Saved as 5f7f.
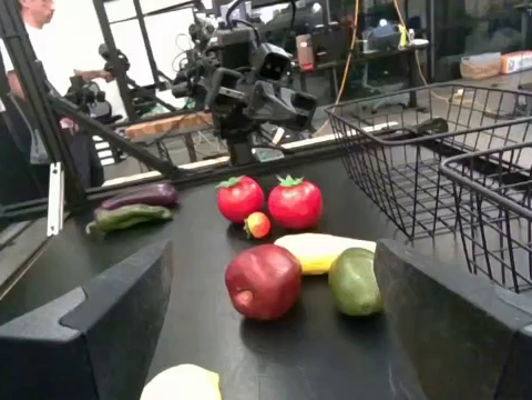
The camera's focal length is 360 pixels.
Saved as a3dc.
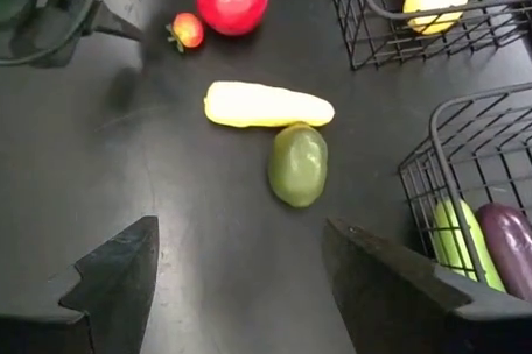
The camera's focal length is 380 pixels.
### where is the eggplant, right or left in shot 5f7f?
left

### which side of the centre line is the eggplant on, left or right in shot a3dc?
right

